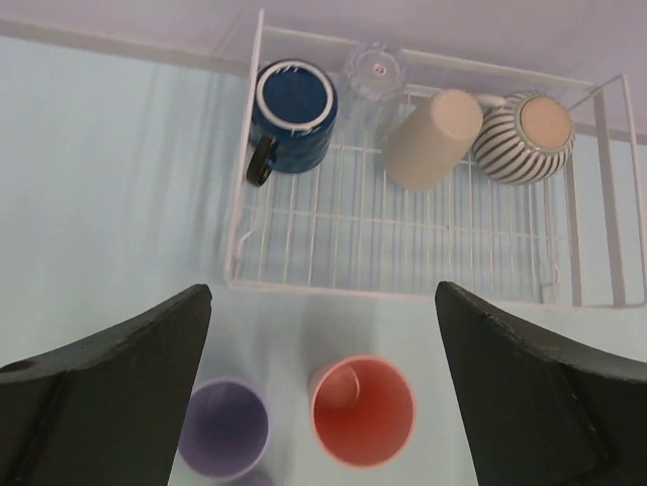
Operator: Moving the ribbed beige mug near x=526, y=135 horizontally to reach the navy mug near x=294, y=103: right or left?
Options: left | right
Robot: left
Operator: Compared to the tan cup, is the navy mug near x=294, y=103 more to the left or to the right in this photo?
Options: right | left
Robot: left
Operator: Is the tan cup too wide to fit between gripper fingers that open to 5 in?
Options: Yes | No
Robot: No
